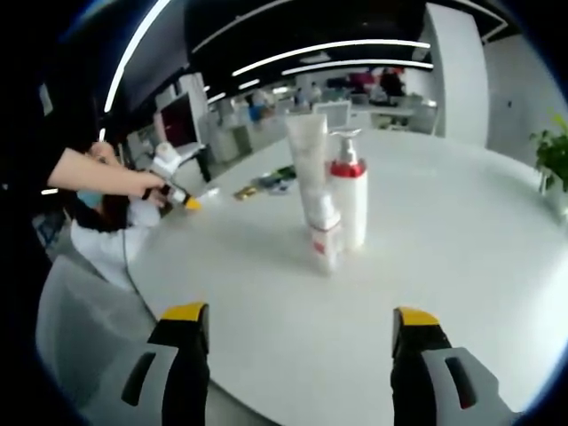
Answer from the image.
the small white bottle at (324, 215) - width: 0.03 m.
